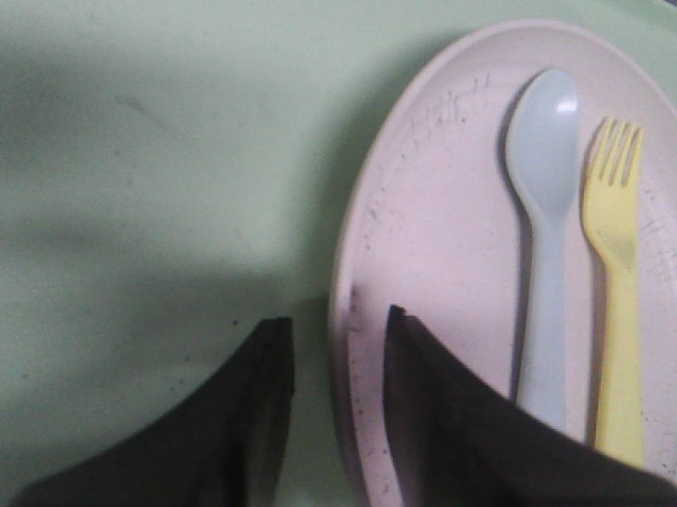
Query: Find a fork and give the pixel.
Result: 617,264
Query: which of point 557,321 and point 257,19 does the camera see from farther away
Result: point 557,321
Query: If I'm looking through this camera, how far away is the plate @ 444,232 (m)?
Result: 0.162
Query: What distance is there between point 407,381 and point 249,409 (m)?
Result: 0.035
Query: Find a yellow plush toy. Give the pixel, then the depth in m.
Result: Can't see any yellow plush toy
